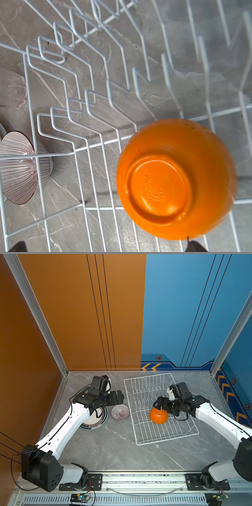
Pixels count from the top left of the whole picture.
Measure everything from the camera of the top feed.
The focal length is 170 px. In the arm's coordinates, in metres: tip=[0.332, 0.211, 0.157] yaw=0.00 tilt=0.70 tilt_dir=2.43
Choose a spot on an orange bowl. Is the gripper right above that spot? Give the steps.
Orange bowl: pixel (160, 185)
Going straight down, the gripper lands at: (144, 213)
Gap right in the image ≈ 0.013 m
Gap up in the image ≈ 0.022 m
Image right, in the arm's axes = (cos(yaw), sin(yaw)) = (cos(0.00), sin(0.00)) = (1.000, 0.000)
Image up, in the arm's axes = (-sin(yaw), cos(yaw)) = (0.000, 1.000)
Move = gap right * image right + gap up * image up = 0.013 * (1.000, 0.000) + 0.022 * (0.000, 1.000) = (0.013, 0.022) m
New position = tip + move = (0.332, 0.211) + (0.013, 0.022) = (0.345, 0.233) m
Length of the move = sqrt(0.013^2 + 0.022^2) = 0.026 m
Lined up (within 0.02 m)? 0.026 >= 0.02, so no
